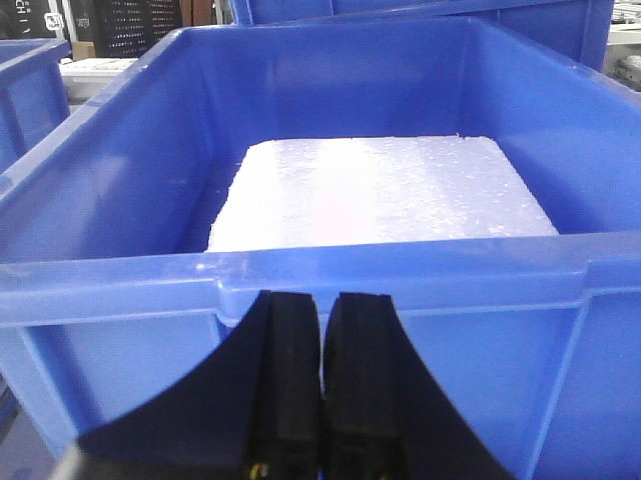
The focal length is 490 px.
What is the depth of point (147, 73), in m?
0.401
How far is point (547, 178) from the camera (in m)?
0.381
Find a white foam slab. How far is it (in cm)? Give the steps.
Pixel: (381, 189)
Opposite edges: (228, 197), (523, 182)
Span in pixels = √((523 − 228)² + (197 − 182)²) = 295 px
Actual span ≈ 23.7 cm
Depth = focal length × actual span ÷ span in pixels = 490 × 23.7 ÷ 295 = 39.4 cm
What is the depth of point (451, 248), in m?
0.162
